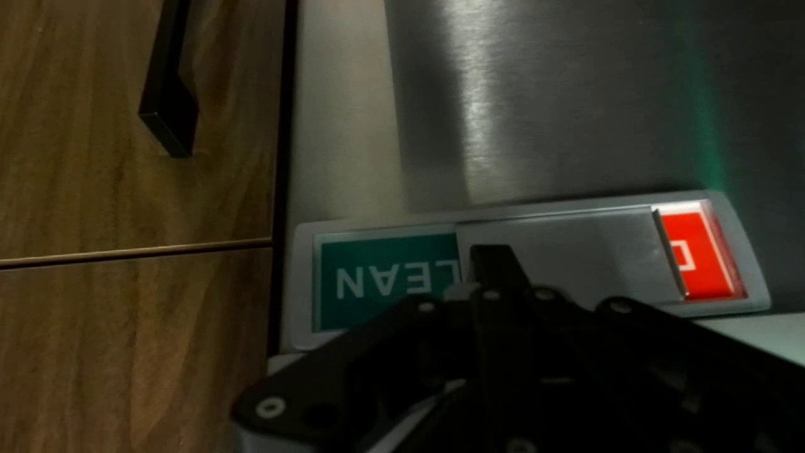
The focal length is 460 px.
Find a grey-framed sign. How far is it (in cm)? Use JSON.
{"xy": [534, 239], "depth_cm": 18.5}
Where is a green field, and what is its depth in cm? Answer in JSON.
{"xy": [377, 296], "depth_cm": 17.8}
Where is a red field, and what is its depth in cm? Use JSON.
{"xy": [710, 251], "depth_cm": 17.9}
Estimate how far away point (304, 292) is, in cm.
17.7
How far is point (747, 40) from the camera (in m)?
0.235
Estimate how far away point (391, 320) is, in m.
0.113
